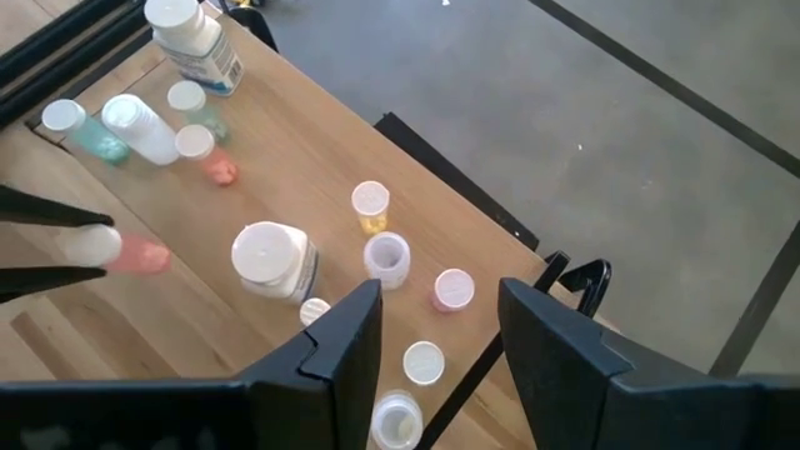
Using clock directions with 12 straight ahead, is the pink bottle near (x=195, y=144) nearer 9 o'clock or 3 o'clock for someone in front of the camera facing it?

3 o'clock.

Would the centre of the photo get closer to the white-capped bottle near (x=134, y=123) if the white-capped bottle near (x=134, y=123) were nudged slightly leftward?

No.

If the goal is to get the white-capped bottle near (x=134, y=123) farther from the photo's vertical midline, should I tap its left or right side?

Right.

